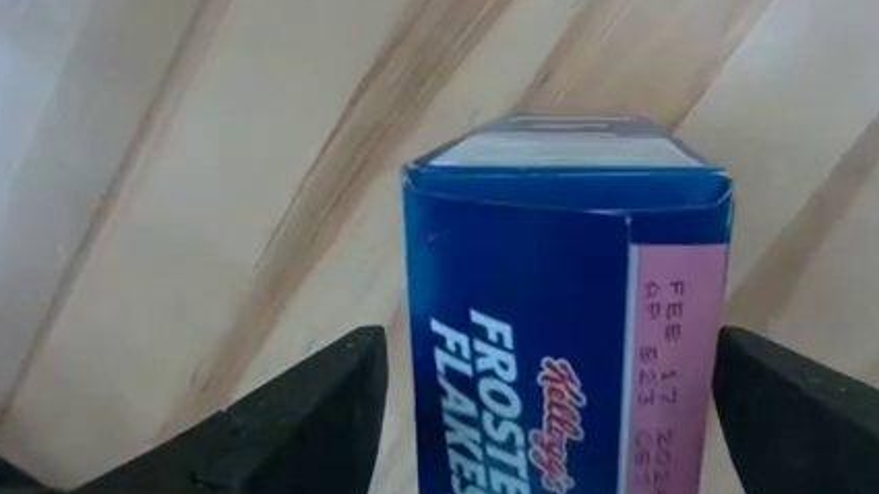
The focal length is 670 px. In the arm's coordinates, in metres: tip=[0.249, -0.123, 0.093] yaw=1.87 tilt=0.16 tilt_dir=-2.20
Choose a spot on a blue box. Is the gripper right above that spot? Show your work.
Blue box: pixel (569, 356)
Spot straight below the gripper: (551, 355)
Gap right in the image ≈ 0.003 m
Gap up in the image ≈ 0.006 m
Image right, in the arm's axes = (cos(yaw), sin(yaw)) = (cos(1.87), sin(1.87)) = (-0.295, 0.956)
Image up, in the arm's axes = (-sin(yaw), cos(yaw)) = (-0.956, -0.295)
Move = gap right × image right + gap up × image up = 0.003 × (-0.295, 0.956) + 0.006 × (-0.956, -0.295) = (-0.007, 0.001) m
Goal = tip + move = (0.249, -0.123) + (-0.007, 0.001) = (0.242, -0.122) m
Length of the move = √((-0.007)² + 0.001²) = 0.007 m
Lined up (within 0.02 m)? 0.007 < 0.02, so yes
